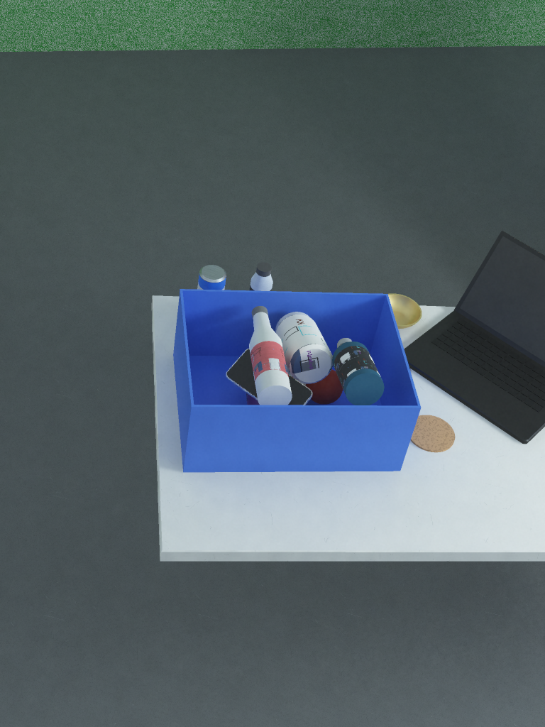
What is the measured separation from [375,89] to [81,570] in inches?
101.05

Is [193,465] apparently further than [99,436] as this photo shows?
No

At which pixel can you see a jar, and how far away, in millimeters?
[304, 348], 2039 millimeters

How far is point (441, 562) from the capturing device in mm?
2880

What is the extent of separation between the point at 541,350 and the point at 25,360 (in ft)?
4.970

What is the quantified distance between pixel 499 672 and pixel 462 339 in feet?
2.786

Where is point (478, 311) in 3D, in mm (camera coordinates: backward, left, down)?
(-2396, -435, -110)

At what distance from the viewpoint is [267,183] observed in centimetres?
396.6

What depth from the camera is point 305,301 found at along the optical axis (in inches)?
85.11

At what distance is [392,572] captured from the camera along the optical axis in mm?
2837

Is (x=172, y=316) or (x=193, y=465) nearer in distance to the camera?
(x=193, y=465)

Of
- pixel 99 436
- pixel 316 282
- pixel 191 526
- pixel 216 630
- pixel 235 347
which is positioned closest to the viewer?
pixel 191 526

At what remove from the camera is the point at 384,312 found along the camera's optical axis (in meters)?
2.187

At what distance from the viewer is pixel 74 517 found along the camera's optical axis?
282.4 cm

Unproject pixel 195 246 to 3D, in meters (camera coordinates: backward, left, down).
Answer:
(-3.662, 0.248, -0.379)

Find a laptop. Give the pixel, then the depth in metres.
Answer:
(494, 341), 2.363 metres

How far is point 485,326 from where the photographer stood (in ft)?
7.837

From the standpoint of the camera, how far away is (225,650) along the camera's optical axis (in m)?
2.613

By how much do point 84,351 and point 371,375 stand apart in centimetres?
147.3
